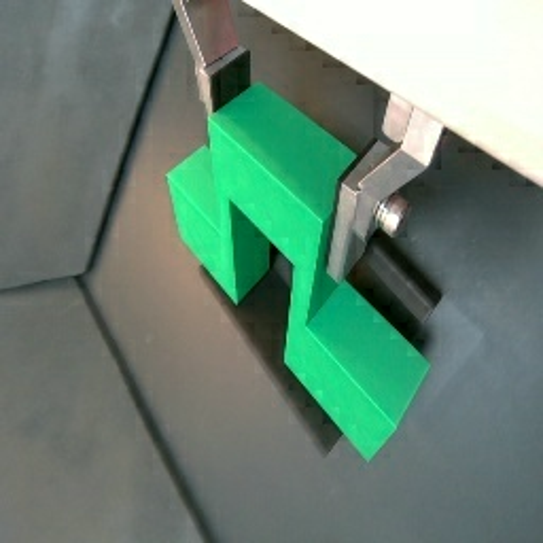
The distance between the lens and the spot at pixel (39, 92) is 28.9cm.
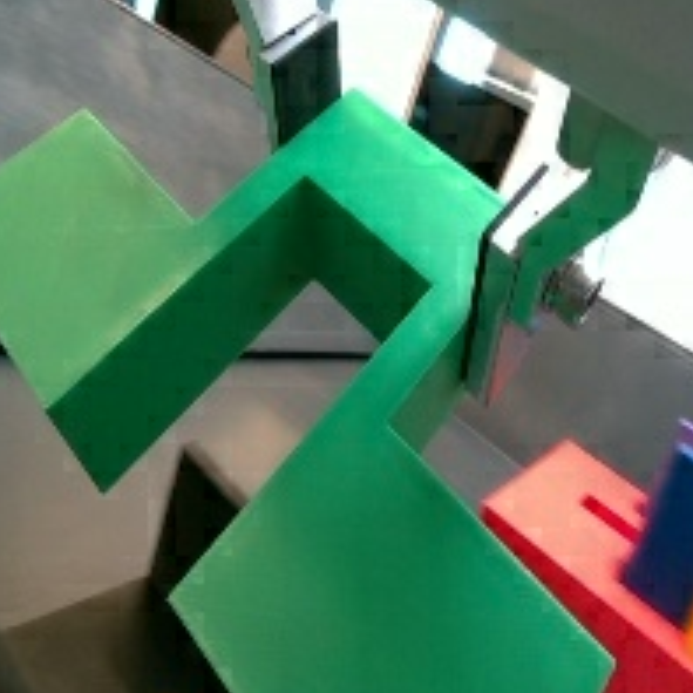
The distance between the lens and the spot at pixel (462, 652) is 8.1cm.
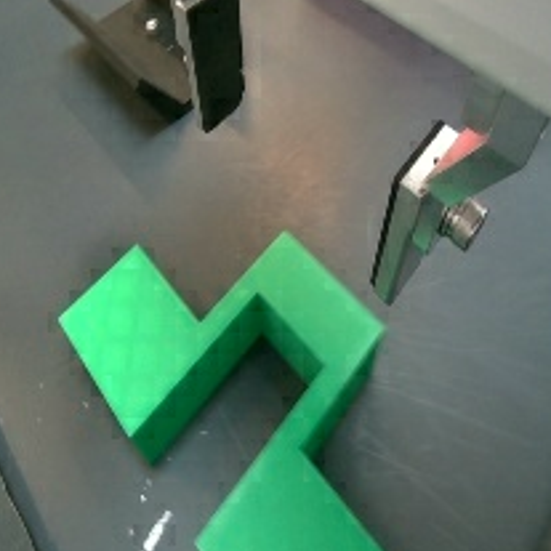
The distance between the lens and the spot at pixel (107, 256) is 24.1cm.
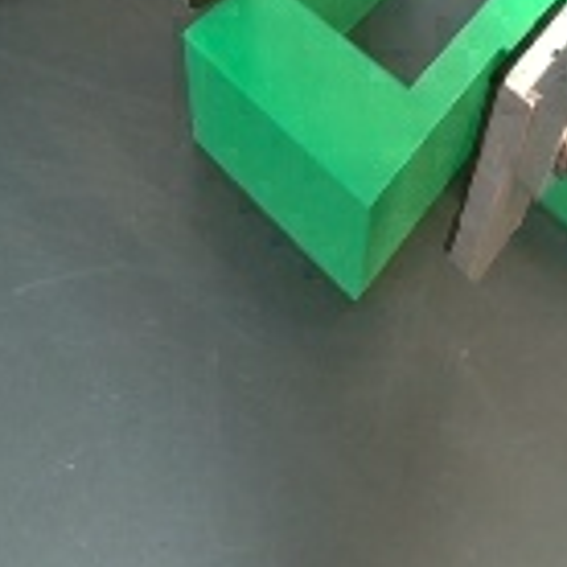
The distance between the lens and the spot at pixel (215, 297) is 16.3cm.
